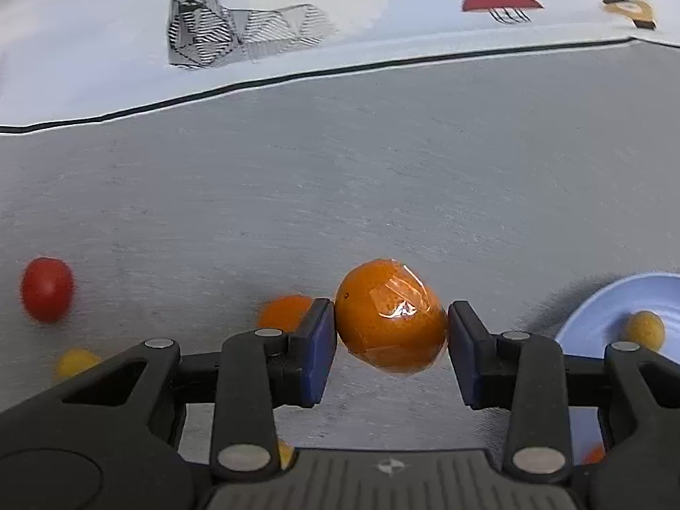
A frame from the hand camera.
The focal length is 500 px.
Can I get the width of the yellow-brown round fruit at (391, 319), in cm? Round it. Answer: 4 cm
How far is it from the small orange fruit at (282, 313) over to the small yellow fruit at (76, 356), in cm? Round it. Answer: 11 cm
